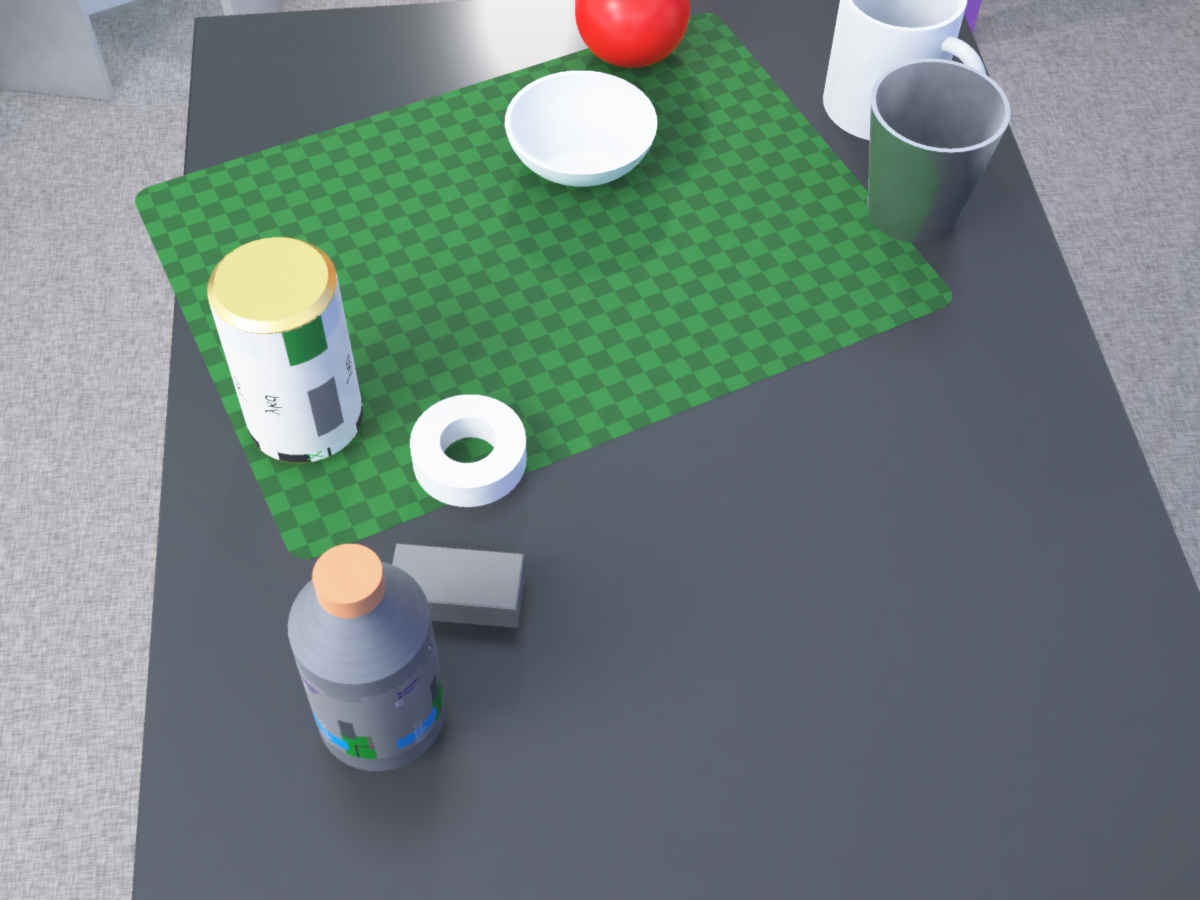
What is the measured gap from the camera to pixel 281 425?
79.6 centimetres

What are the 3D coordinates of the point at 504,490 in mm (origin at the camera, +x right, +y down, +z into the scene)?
(-53, 23, 815)

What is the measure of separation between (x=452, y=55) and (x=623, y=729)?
1.742 ft

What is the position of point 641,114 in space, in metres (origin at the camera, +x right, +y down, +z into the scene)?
(0.028, -0.223, 0.972)

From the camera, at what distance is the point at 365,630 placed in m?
0.639

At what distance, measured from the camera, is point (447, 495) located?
0.808 m

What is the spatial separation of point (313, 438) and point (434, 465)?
0.069m

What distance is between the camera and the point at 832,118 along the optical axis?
100.3 cm

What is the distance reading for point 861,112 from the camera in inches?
38.51

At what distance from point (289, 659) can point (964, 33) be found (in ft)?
2.180

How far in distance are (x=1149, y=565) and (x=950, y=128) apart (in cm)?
30.9

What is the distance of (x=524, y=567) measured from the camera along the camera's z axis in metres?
0.783

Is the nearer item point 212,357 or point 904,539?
point 904,539

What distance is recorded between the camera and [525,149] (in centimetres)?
96.5

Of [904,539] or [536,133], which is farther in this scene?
[536,133]

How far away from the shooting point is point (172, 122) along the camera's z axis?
2.162m

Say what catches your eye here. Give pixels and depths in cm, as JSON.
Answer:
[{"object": "bottle", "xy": [368, 659], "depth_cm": 64.3}, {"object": "box", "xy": [466, 583], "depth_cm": 76.2}]

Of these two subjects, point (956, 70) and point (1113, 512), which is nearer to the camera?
point (1113, 512)
